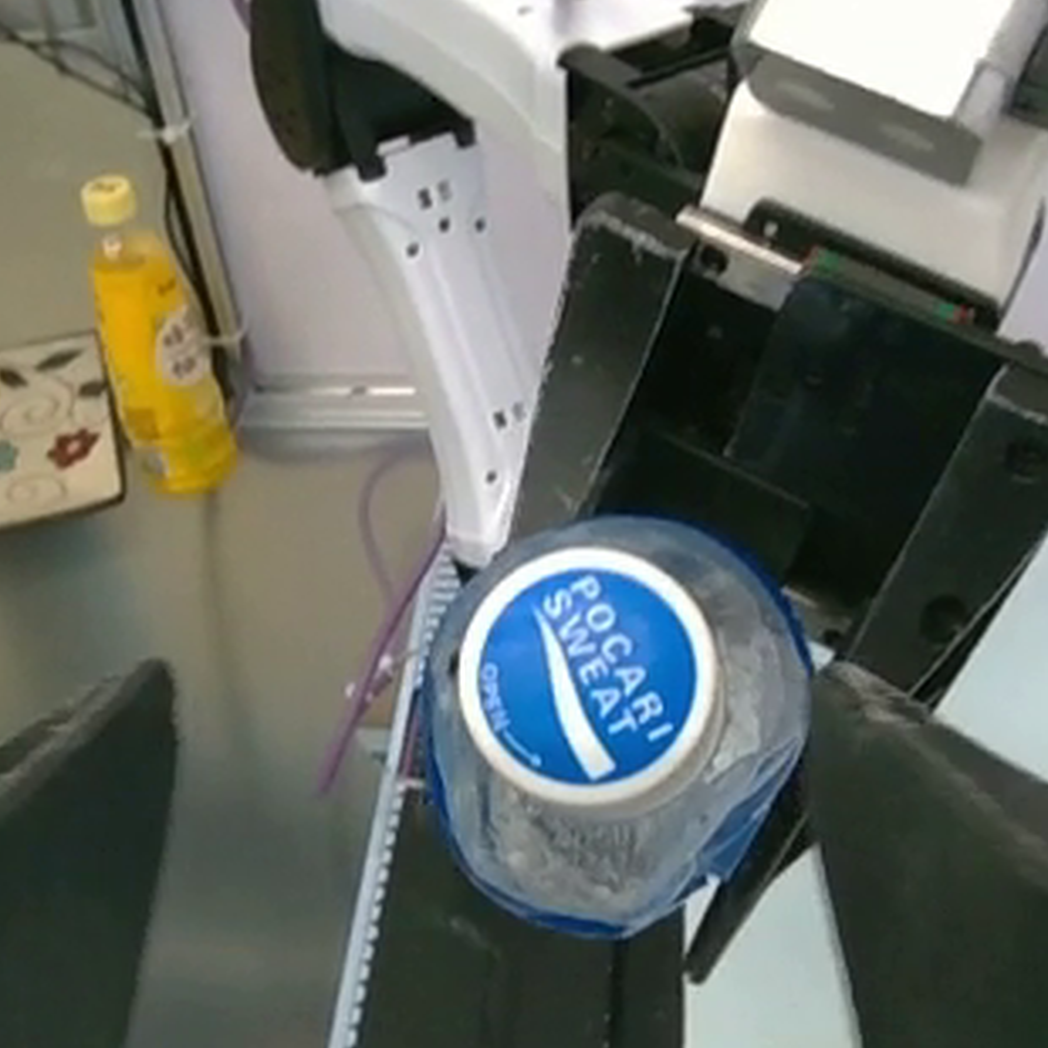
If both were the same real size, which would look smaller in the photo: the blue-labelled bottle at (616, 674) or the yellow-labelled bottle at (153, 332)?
The yellow-labelled bottle
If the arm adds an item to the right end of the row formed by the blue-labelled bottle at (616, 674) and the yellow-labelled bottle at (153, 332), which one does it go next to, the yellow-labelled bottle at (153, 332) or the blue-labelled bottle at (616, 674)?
The blue-labelled bottle
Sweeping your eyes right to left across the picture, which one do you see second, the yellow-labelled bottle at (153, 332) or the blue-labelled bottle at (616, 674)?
The yellow-labelled bottle
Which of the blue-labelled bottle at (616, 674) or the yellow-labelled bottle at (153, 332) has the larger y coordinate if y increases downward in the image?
The blue-labelled bottle
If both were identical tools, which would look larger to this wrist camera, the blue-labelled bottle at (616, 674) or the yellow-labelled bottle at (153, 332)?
The blue-labelled bottle
